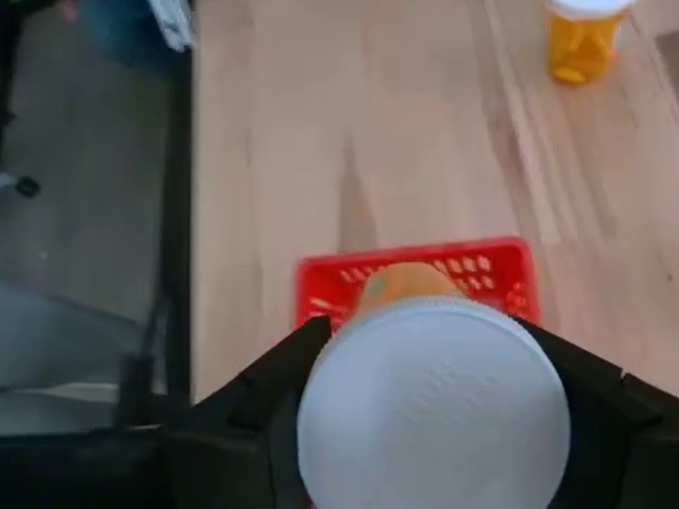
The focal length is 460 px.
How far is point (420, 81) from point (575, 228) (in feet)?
0.457

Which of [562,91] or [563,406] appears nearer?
[563,406]

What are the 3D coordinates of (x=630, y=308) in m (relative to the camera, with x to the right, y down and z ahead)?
(0.149, 0.028, 0.221)

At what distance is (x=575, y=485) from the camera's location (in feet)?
0.231

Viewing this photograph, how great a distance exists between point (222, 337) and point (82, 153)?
5.427 feet

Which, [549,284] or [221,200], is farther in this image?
[221,200]

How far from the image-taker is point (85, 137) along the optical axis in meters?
1.697

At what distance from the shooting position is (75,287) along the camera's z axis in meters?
1.527

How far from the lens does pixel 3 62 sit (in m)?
2.009

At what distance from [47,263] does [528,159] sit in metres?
1.723

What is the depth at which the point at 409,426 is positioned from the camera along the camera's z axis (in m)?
0.070

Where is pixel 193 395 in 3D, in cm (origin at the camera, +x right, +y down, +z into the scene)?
(-9.3, 9.0, 30.2)

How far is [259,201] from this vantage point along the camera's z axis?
32.2 centimetres

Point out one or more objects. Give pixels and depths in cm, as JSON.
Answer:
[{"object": "white cap", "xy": [436, 403], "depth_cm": 7.0}]

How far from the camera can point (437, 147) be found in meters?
0.284

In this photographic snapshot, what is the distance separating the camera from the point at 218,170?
0.342 metres

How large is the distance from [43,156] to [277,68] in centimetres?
175.3

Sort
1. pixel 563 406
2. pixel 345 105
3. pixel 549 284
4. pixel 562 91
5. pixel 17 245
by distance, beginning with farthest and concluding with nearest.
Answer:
pixel 17 245
pixel 345 105
pixel 562 91
pixel 549 284
pixel 563 406
